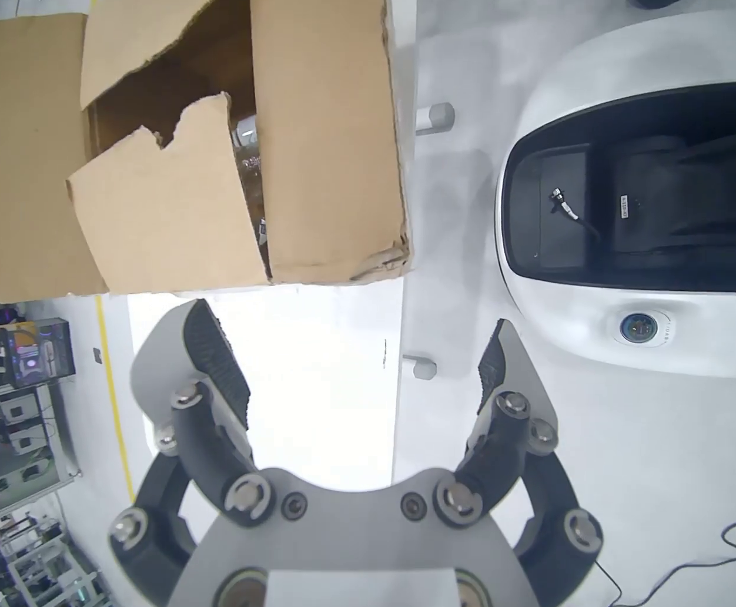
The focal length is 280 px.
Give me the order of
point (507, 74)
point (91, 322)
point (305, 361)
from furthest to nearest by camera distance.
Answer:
point (91, 322) > point (507, 74) > point (305, 361)

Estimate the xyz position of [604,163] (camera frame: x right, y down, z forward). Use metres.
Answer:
(0.451, -0.267, 0.523)

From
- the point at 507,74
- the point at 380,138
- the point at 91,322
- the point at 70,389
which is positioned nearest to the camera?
the point at 380,138

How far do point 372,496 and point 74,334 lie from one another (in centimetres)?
313.7

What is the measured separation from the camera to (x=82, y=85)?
0.842 feet

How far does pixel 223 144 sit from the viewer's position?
168 mm

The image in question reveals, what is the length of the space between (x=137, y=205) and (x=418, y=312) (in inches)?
32.05

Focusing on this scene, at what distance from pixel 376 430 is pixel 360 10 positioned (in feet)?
1.27

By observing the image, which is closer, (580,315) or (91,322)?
(580,315)

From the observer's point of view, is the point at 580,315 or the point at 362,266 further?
the point at 580,315

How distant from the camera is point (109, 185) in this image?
22.4cm

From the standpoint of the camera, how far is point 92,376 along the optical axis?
79.57 inches

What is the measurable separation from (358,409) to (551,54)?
3.241 ft

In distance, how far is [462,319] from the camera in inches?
34.49

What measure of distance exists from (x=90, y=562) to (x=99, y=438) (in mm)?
2645

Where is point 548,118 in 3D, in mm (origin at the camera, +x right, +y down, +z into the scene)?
(315, -323, 480)

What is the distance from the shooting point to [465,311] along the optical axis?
86.8cm

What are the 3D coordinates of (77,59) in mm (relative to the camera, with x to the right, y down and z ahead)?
(-317, -270, 259)

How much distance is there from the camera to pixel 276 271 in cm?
18.5

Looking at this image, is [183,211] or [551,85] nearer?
[183,211]

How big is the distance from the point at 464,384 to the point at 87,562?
535.0 cm

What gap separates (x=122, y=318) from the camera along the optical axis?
1.71 metres

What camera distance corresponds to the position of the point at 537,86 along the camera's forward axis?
49.3cm
